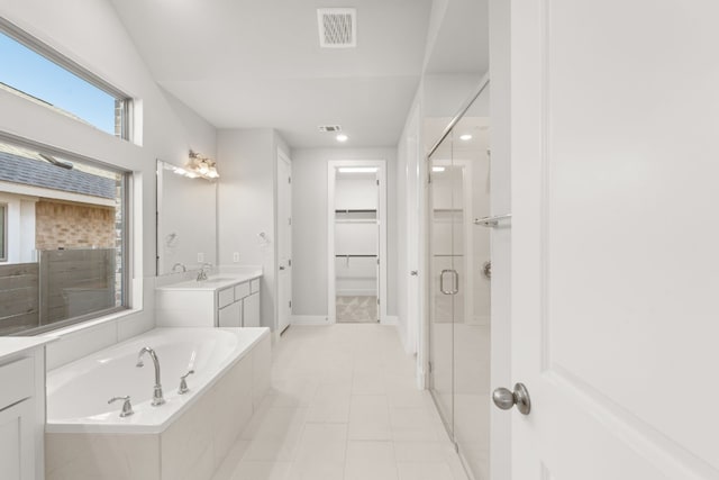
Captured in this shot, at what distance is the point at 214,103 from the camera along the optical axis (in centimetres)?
333

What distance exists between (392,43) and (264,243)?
2.54 metres

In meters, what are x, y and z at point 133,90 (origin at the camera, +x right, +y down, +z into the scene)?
(-1.78, -1.17, 2.57)

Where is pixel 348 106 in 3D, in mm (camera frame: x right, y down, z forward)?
(-109, -1369, 3355)

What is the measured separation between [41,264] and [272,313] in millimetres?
2278

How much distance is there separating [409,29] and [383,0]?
29 cm

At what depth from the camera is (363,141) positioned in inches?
175

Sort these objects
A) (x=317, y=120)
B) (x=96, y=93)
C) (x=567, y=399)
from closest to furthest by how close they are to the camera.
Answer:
(x=567, y=399), (x=96, y=93), (x=317, y=120)

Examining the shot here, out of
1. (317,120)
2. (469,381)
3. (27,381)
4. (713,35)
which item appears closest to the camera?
(713,35)

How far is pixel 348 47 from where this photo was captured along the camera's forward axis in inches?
104

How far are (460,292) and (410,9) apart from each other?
2.04 m

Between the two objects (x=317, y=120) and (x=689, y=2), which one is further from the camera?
(x=317, y=120)

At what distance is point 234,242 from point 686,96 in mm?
4105

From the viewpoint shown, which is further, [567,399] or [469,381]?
[469,381]

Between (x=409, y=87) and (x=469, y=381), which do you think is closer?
(x=469, y=381)

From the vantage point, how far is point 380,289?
4.73 m

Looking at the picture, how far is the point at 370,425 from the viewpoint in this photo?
2.18 m

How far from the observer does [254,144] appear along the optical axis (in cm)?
400

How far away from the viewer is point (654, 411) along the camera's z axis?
1.31 ft

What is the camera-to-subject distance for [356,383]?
282cm

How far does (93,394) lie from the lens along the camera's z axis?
6.39 feet

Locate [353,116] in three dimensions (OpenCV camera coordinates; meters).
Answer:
(-0.07, -1.36, 3.61)

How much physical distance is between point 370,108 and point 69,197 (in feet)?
8.57
